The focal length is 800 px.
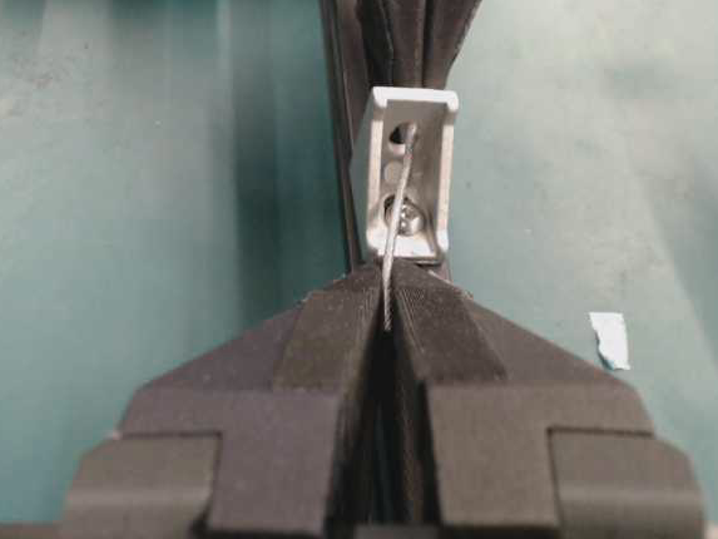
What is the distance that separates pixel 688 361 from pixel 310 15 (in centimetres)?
16.5

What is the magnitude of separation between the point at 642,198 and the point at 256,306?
0.17 meters

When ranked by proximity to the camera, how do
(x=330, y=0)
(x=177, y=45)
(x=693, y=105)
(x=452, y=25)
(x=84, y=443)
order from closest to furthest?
(x=84, y=443) → (x=452, y=25) → (x=330, y=0) → (x=177, y=45) → (x=693, y=105)

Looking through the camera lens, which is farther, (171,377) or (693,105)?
(693,105)

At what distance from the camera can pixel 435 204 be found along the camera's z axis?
0.18 meters

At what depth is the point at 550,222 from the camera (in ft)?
0.80

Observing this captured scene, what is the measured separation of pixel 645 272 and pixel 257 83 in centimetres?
13.3

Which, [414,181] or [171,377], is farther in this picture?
[414,181]

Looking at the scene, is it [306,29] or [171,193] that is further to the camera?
[306,29]

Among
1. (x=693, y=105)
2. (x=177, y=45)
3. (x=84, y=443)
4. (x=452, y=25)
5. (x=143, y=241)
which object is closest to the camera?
(x=84, y=443)

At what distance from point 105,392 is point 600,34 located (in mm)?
264

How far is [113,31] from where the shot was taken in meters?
0.25

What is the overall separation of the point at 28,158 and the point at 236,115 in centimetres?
6.0

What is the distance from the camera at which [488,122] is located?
263 millimetres

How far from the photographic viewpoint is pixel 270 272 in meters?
0.21

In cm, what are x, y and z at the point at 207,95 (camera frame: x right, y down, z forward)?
(-4.6, -5.3, 24.3)

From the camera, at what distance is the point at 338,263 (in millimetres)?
217

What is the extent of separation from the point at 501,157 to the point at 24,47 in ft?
0.50

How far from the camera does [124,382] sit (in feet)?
0.31

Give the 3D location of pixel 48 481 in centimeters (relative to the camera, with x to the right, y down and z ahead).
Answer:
(-6.7, 4.6, 17.2)

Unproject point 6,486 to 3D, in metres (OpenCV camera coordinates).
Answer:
(-0.075, 0.046, 0.169)

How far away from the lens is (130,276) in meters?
0.20

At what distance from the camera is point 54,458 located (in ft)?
0.57
